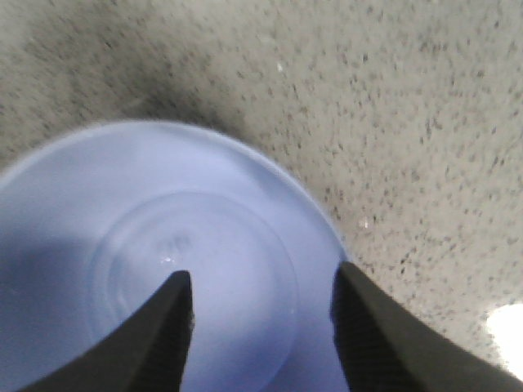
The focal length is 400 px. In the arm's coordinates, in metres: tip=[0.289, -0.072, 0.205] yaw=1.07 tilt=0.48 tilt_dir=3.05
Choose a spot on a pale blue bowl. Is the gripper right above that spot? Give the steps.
Pale blue bowl: at (98, 211)
Spot straight below the gripper: (298, 263)
Gap right in the image ≈ -0.090 m
Gap up in the image ≈ 0.028 m
Image right, in the arm's axes = (cos(yaw), sin(yaw)) = (cos(1.07), sin(1.07)) = (0.480, 0.877)
Image up, in the arm's axes = (-sin(yaw), cos(yaw)) = (-0.877, 0.480)
Move = gap right × image right + gap up × image up = -0.090 × (0.480, 0.877) + 0.028 × (-0.877, 0.480) = (-0.068, -0.065) m
Target = tip + move = (0.289, -0.072) + (-0.068, -0.065) = (0.221, -0.137) m
Distance to move = √((-0.068)² + (-0.065)²) = 0.094 m
Lined up (within 0.02 m)? 0.094 ≥ 0.02, so no
